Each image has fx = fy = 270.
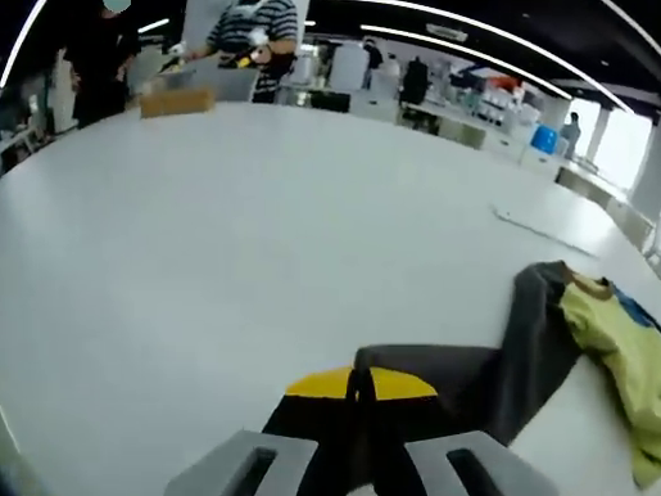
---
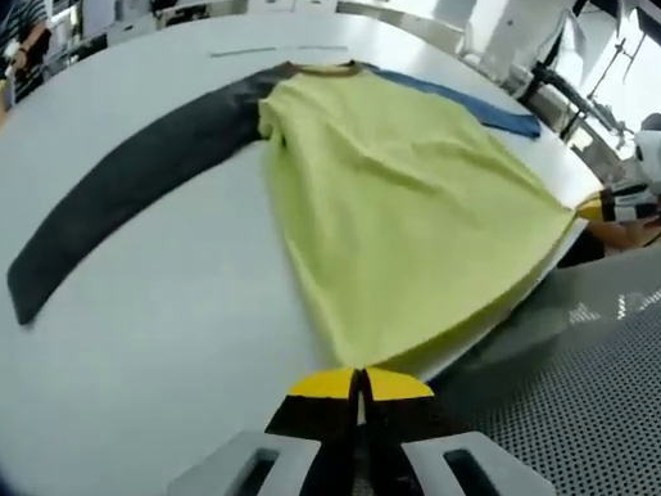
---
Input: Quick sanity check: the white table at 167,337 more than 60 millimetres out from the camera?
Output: yes
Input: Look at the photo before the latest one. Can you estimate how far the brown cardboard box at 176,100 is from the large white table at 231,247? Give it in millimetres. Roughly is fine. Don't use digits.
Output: nine hundred two millimetres
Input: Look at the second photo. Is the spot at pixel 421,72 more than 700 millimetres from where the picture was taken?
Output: no
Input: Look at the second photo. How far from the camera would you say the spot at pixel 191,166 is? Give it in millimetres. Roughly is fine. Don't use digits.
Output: two hundred eleven millimetres
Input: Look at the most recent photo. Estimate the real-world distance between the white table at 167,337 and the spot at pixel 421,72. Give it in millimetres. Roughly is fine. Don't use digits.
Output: six hundred five millimetres
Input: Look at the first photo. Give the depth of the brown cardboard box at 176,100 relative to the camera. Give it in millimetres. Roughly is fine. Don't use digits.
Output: eight hundred one millimetres
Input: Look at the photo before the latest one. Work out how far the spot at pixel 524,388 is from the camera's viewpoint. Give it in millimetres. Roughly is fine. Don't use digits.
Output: one hundred forty-eight millimetres
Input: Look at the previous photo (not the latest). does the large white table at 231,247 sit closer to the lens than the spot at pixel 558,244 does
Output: yes
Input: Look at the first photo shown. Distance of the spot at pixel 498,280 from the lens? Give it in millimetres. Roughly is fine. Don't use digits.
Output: two hundred seventy-six millimetres
